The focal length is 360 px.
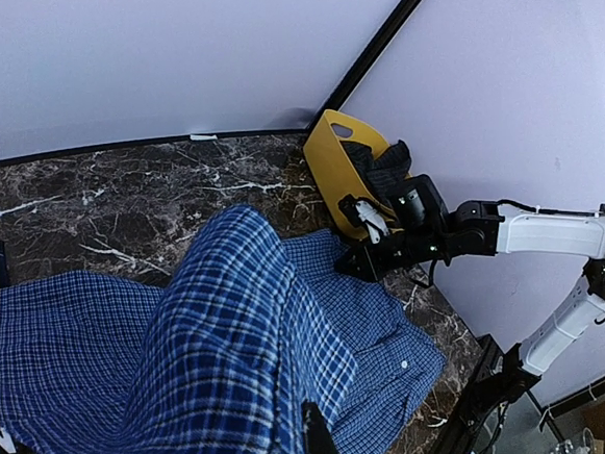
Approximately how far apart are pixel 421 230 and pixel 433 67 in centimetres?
47.7

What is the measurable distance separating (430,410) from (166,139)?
2.281 ft

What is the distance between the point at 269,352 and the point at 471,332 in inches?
31.77

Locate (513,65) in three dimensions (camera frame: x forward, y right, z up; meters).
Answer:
(0.631, 0.463, 0.351)

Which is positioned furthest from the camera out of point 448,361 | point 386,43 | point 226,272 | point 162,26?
point 386,43

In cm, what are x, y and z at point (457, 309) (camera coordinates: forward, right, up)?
(84.3, 39.9, -21.1)

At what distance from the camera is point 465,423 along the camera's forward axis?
548mm

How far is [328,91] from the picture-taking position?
891 mm

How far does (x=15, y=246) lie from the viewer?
0.342 m

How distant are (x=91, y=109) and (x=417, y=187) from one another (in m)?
0.511

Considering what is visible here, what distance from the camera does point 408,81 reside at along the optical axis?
80.5 cm

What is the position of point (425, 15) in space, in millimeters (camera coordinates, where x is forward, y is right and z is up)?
(729, 302, 512)

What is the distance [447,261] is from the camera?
51.3 cm

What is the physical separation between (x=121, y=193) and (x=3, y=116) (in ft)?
0.726

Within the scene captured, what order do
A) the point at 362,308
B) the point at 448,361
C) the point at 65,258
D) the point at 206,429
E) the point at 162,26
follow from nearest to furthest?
the point at 206,429 → the point at 65,258 → the point at 162,26 → the point at 362,308 → the point at 448,361

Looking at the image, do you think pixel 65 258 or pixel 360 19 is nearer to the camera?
pixel 65 258

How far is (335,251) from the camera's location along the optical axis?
2.112ft

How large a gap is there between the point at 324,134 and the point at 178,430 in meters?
0.714

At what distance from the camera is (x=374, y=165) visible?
0.837m

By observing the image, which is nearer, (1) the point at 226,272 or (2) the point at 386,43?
(1) the point at 226,272

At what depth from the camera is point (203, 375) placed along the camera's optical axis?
93mm

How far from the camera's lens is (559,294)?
664 mm

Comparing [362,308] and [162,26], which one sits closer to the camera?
[162,26]
